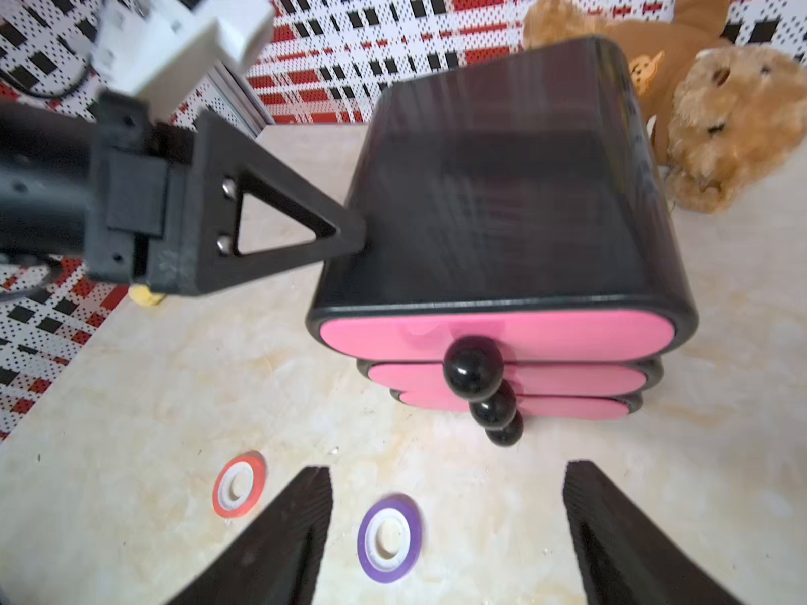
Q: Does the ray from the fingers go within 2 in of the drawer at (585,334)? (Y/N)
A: N
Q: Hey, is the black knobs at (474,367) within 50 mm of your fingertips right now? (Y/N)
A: N
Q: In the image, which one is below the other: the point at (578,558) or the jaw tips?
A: the point at (578,558)
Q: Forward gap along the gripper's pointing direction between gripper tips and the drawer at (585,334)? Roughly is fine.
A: 0.07 m
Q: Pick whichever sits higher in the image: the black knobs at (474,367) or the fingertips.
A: the black knobs at (474,367)
